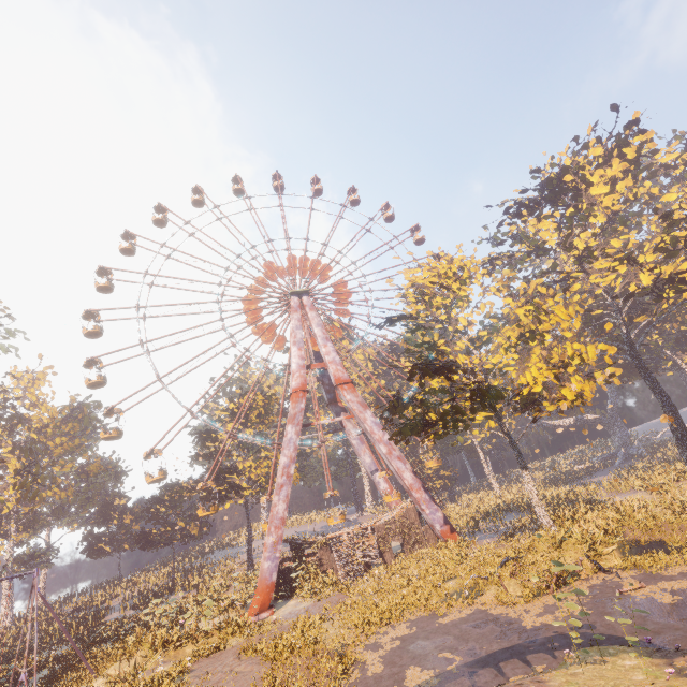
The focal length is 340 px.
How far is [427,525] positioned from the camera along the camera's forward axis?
2950cm

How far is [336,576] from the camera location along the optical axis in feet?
82.0

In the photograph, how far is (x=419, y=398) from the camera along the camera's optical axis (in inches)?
867

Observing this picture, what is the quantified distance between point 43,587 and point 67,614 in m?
14.9

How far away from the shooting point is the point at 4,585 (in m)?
41.1

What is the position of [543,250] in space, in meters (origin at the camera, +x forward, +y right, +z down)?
(32.19, 18.76, -8.70)

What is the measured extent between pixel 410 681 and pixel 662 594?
9.86m

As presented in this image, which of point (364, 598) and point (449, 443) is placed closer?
point (364, 598)

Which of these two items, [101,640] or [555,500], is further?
[555,500]

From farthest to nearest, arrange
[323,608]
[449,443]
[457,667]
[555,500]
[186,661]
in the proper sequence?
[449,443]
[555,500]
[323,608]
[186,661]
[457,667]

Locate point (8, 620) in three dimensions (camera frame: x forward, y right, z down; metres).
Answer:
(39.78, -38.85, 32.14)

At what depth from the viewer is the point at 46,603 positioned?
723 inches

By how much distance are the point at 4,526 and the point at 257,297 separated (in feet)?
142

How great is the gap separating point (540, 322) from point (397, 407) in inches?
408

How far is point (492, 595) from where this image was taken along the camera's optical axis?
54.1ft

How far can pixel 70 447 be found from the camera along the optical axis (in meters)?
48.2

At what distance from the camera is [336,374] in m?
33.0

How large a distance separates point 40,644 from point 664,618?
1804 inches

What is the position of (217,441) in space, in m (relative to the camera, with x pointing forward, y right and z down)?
(40.81, -14.99, 11.67)

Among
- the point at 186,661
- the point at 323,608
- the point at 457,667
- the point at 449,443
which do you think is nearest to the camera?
the point at 457,667

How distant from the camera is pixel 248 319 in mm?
39000

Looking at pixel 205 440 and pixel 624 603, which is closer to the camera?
pixel 624 603

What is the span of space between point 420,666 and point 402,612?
5566 mm
